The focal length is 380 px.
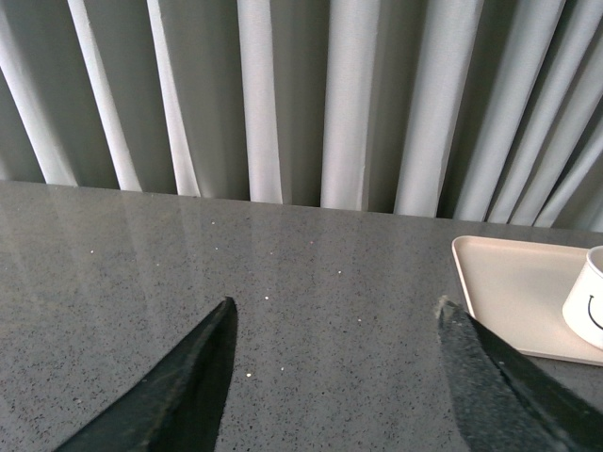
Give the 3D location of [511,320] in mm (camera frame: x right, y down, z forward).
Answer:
(247, 104, 438)

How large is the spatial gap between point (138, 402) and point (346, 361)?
1.121ft

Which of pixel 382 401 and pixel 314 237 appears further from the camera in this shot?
pixel 314 237

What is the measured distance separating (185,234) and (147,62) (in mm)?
279

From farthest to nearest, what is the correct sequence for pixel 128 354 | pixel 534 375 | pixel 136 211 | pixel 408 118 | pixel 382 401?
pixel 136 211
pixel 408 118
pixel 128 354
pixel 382 401
pixel 534 375

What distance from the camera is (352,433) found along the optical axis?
317 mm

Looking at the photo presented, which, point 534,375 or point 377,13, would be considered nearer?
point 534,375

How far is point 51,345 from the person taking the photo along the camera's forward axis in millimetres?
392

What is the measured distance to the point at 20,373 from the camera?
14.27 inches

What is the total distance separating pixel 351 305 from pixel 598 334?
266mm

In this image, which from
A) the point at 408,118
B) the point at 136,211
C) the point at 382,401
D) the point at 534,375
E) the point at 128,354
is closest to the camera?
the point at 534,375

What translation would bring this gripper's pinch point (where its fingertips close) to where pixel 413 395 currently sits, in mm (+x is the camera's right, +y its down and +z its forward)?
(96, 132, 248)

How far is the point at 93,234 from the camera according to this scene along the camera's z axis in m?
0.579

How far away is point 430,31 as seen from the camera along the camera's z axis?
0.502 meters

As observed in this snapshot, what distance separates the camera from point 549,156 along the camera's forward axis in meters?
0.559

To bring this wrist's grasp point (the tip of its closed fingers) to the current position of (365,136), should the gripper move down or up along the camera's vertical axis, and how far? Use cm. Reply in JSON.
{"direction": "up", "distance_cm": 16.9}

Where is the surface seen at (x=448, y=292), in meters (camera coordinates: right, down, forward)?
(0.189, 0.078, 0.479)

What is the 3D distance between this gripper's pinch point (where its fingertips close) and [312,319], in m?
0.339

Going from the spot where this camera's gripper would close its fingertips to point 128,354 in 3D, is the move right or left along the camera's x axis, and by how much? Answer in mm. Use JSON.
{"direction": "left", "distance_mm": 186}

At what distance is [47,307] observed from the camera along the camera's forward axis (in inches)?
17.34

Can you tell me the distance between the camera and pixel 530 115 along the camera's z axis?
0.534 m

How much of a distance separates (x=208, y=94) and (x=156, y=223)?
22.3 cm

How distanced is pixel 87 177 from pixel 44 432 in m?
0.536

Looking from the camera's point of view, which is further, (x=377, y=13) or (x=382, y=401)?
(x=377, y=13)

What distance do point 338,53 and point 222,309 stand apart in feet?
1.679

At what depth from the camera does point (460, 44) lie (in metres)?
0.489

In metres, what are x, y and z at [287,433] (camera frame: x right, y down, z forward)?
(-0.011, 0.171, 0.316)
